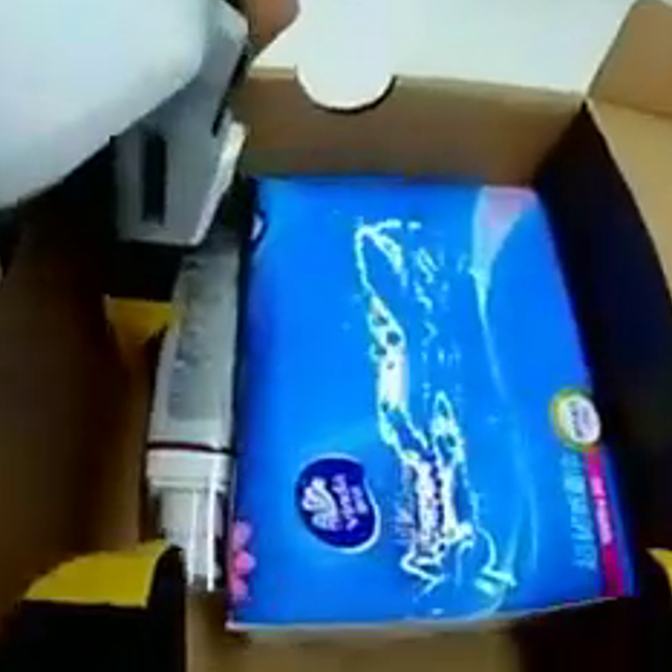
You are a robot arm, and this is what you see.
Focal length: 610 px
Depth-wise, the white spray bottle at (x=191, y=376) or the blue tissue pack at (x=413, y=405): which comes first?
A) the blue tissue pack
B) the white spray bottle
A
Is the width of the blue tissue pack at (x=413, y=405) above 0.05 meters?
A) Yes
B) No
A
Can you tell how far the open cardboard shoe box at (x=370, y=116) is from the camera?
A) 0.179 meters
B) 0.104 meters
A
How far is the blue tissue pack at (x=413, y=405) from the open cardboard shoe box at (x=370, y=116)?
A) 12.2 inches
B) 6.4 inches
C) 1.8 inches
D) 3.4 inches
D
